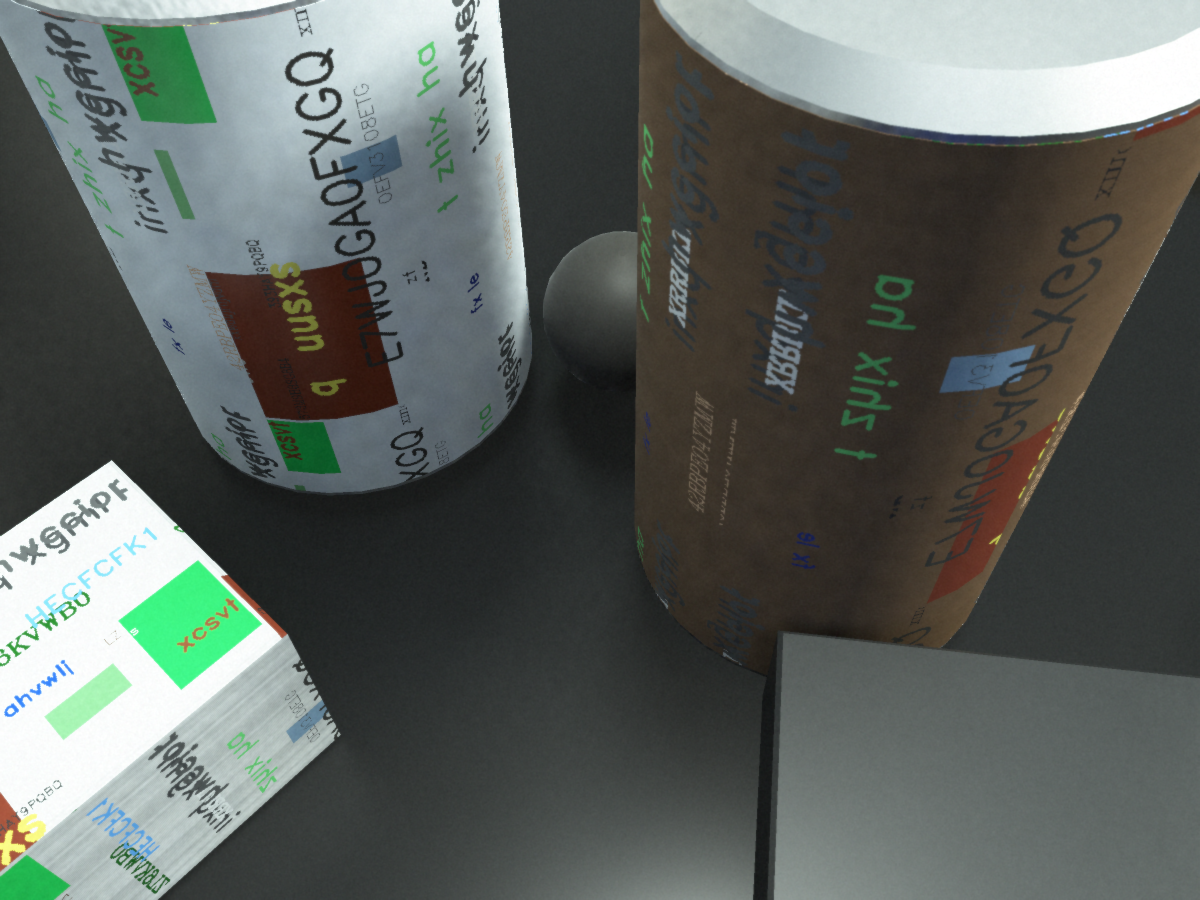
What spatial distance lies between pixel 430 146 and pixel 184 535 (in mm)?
71

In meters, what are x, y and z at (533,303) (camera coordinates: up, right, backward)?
(0.034, -0.015, -0.251)

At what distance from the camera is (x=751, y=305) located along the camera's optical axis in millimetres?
125

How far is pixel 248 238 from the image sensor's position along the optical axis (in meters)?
0.162

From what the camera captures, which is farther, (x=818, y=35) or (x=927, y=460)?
(x=927, y=460)

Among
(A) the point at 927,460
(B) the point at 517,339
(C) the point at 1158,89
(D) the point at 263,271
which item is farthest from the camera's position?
(B) the point at 517,339

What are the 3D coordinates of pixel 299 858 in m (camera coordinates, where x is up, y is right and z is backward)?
(-0.066, -0.049, -0.177)

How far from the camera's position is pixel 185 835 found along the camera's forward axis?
0.552ft

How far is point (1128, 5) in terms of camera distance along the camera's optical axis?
4.05 inches

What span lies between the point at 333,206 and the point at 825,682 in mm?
102

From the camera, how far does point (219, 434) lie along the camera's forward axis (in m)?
0.210

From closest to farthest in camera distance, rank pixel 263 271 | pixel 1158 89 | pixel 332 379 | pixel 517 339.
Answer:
pixel 1158 89 → pixel 263 271 → pixel 332 379 → pixel 517 339

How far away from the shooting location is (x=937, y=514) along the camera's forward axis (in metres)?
0.147

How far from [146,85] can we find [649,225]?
6.8 centimetres

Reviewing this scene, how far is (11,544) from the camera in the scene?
0.168 metres

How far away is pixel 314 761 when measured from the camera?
0.186m

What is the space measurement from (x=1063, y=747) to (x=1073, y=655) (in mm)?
41

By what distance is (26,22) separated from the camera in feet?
0.460

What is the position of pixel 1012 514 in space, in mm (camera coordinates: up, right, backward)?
(-9, 61, -161)

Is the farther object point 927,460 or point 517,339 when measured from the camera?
point 517,339

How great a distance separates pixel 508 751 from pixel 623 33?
0.216 m

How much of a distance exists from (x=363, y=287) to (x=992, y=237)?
0.102 m
